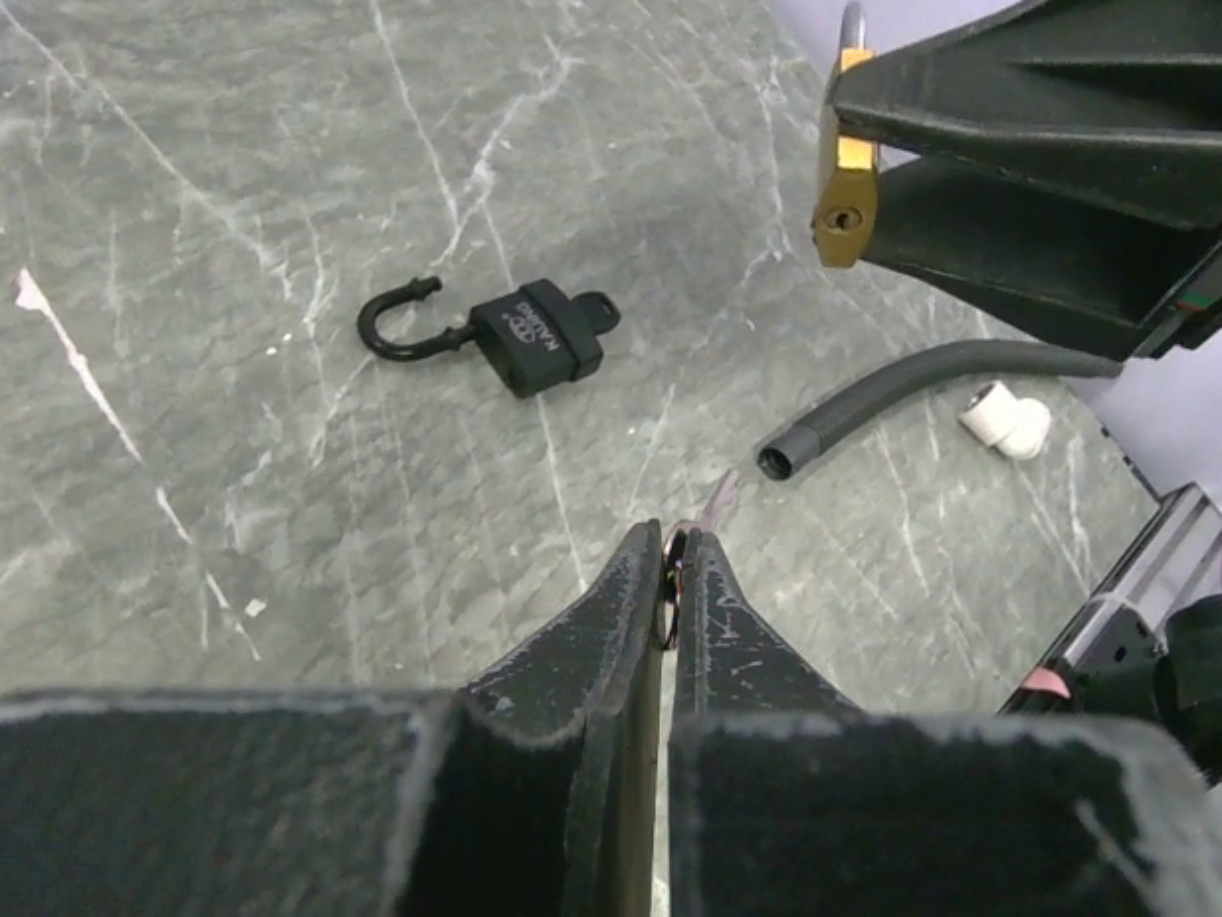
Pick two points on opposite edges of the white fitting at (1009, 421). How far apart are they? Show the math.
Physical size ≈ 6.1 cm
Endpoints: (971, 400), (1044, 441)
Size in pixels = √((1044 − 971)² + (441 − 400)²) = 84 px
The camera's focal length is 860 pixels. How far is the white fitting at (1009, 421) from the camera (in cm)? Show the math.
Depth = focal length × physical size / size in pixels = 860 × 6.1 / 84 = 62.5 cm
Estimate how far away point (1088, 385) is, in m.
0.723
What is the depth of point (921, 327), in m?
0.641
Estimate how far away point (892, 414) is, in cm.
57.7
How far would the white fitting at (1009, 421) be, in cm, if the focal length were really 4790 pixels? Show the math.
Depth = focal length × physical size / size in pixels = 4790 × 6.1 / 84 = 347.8 cm
